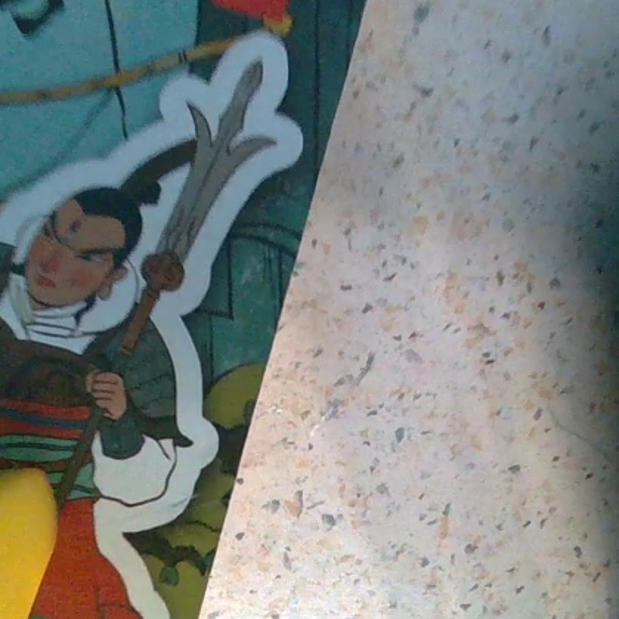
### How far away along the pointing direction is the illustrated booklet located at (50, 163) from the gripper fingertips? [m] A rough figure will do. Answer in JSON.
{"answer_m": 0.03}

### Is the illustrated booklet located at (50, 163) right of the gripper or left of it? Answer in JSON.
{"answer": "left"}

